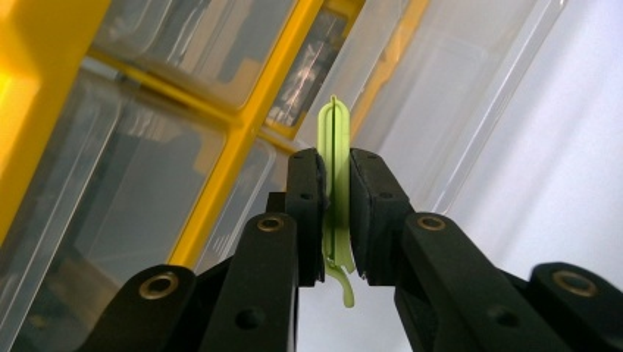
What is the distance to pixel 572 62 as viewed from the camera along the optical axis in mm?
301

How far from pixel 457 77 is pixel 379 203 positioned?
30.1 centimetres

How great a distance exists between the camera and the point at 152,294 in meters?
0.059

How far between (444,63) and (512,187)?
14.2 centimetres

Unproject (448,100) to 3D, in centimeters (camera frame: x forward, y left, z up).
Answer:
(32.8, -14.1, 7.8)

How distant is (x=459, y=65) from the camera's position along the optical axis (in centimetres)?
32.8

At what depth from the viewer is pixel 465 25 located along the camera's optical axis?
0.329 meters

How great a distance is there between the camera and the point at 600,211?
0.939ft

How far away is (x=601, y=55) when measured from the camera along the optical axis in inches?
11.63

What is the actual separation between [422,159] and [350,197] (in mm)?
247

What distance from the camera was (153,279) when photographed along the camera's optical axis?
0.062m

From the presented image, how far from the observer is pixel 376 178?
92 millimetres

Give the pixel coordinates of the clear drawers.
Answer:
(221,50)

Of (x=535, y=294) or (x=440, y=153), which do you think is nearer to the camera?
(x=535, y=294)

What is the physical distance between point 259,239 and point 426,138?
29.6 centimetres

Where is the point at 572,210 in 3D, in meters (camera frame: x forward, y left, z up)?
(0.292, -0.241, -0.032)

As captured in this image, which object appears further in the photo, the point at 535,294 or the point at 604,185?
the point at 604,185
